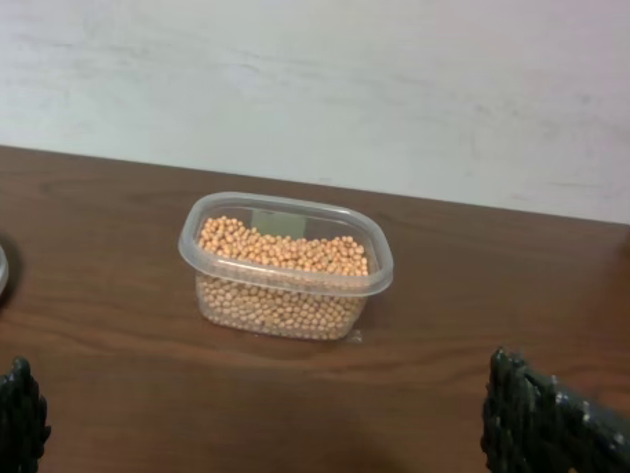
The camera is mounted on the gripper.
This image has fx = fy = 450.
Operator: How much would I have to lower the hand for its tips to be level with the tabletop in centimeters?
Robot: 16 cm
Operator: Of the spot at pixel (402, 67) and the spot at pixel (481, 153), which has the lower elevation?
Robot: the spot at pixel (481, 153)
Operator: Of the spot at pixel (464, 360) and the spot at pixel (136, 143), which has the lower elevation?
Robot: the spot at pixel (464, 360)
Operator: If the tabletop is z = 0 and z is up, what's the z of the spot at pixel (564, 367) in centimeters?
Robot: 0 cm
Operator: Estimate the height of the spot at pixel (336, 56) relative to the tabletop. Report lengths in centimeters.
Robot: 17 cm
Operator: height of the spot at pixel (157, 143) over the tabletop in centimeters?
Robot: 3 cm
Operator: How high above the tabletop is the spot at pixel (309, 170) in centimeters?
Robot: 2 cm
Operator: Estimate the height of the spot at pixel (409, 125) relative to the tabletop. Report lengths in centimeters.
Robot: 10 cm
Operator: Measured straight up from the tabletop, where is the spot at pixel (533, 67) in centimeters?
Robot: 18 cm
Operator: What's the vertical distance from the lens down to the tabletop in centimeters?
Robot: 24 cm
